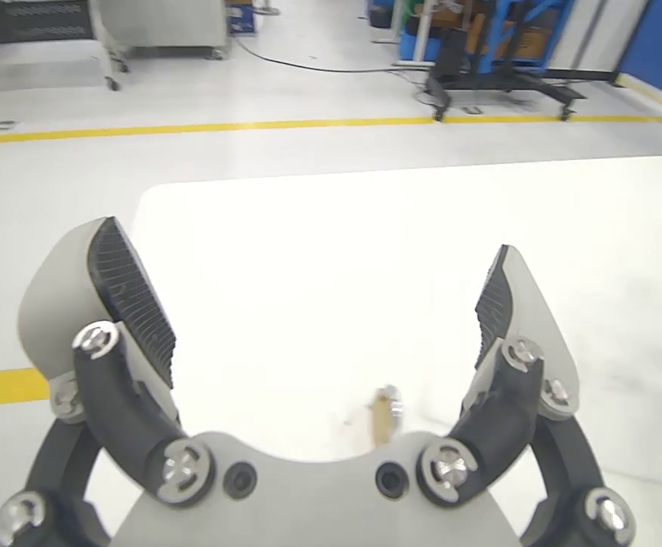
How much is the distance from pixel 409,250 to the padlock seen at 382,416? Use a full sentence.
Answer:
Pixel 409,250 and the padlock seen at 382,416 are 22 cm apart.
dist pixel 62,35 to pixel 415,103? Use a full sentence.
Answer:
Measured point to point, pixel 62,35 and pixel 415,103 are 240 cm apart.
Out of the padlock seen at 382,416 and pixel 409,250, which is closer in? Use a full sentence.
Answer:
Of the padlock seen at 382,416 and pixel 409,250, nearest the camera position is the padlock seen at 382,416.
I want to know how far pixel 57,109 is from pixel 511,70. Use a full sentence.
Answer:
A string stretched from pixel 57,109 to pixel 511,70 would measure 319 cm.
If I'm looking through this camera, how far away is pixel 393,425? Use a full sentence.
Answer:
The distance between the lens and pixel 393,425 is 27 cm.
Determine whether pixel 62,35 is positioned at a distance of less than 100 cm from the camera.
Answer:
No
